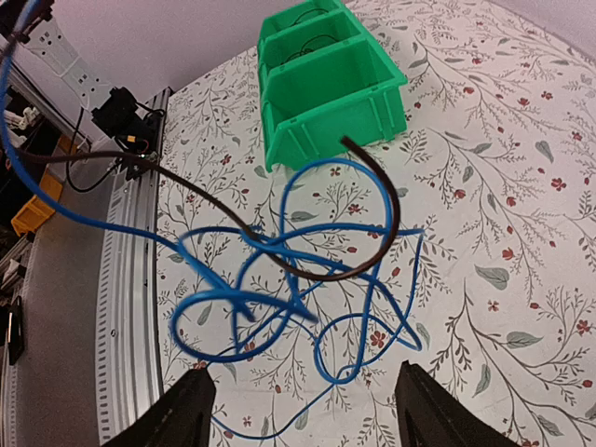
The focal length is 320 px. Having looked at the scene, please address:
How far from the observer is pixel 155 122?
0.611 m

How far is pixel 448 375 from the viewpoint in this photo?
211 mm

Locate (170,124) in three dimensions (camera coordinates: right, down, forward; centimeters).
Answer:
(-26.3, -19.9, 59.6)

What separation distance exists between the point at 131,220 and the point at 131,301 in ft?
0.500

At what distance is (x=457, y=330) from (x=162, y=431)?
23.7 centimetres

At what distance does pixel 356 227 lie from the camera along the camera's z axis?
307 millimetres

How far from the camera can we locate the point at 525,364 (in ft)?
0.616

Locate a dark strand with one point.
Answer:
[388,244]

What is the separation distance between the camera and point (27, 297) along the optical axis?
0.534m

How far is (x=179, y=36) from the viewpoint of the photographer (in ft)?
2.076

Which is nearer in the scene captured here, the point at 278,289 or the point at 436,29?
the point at 278,289

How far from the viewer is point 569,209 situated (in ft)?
0.745

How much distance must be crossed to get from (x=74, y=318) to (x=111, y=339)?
0.130 meters

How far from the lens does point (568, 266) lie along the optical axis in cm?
20.6

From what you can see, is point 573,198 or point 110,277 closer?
point 573,198

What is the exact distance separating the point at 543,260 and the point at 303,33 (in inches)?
17.60

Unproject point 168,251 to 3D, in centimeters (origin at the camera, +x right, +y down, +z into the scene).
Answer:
(-17.7, 4.1, 40.3)

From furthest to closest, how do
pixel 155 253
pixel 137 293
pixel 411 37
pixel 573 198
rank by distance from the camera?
pixel 411 37, pixel 155 253, pixel 137 293, pixel 573 198
